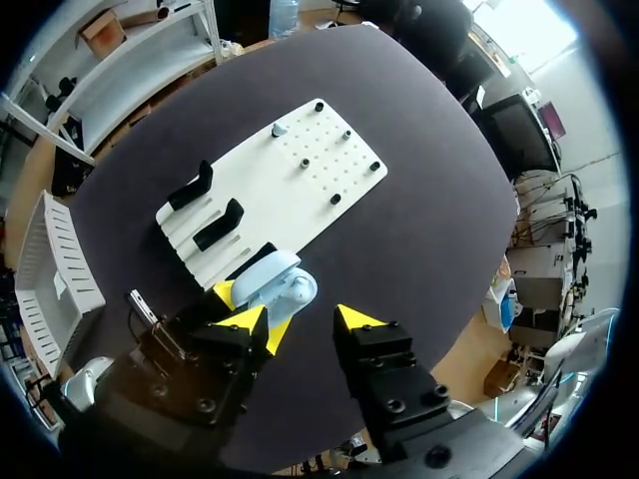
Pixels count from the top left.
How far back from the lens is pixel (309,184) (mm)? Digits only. 264
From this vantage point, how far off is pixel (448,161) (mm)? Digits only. 321
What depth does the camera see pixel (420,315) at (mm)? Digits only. 280
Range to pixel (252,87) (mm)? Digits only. 274
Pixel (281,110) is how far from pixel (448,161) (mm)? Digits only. 317
